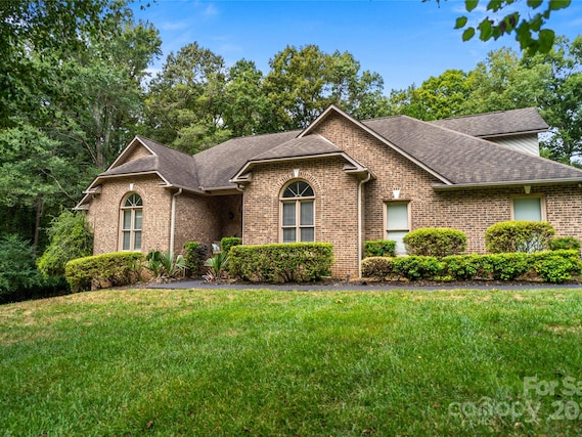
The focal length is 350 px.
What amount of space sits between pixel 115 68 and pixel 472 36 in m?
25.4

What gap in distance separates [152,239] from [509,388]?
13260 mm

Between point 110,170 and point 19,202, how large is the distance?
371 inches

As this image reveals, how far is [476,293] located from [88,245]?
15.2m

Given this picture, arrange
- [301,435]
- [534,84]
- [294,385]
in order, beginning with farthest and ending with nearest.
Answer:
[534,84]
[294,385]
[301,435]

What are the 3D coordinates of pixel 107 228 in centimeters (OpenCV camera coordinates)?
(-767, 43, 1484)

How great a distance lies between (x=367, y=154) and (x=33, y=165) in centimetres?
1907

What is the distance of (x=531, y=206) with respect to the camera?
10.9m

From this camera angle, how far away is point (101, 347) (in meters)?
4.71

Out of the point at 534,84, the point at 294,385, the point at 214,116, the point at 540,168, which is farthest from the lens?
the point at 214,116

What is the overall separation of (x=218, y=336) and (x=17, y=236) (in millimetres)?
23082

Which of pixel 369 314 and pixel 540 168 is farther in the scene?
pixel 540 168

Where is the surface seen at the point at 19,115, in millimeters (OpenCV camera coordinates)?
(-5669, -2165, 7461)

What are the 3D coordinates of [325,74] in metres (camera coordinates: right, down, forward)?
(3.17, -13.03, 31.30)

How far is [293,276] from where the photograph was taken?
10636 mm

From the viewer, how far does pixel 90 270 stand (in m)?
12.1

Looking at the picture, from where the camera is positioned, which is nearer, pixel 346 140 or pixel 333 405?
pixel 333 405

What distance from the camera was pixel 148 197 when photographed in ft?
46.6

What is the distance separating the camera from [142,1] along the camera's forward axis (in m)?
7.13

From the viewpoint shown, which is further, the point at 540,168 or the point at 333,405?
the point at 540,168

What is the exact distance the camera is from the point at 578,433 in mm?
2225

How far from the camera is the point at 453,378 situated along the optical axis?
301 cm

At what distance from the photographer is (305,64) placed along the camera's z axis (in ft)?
101
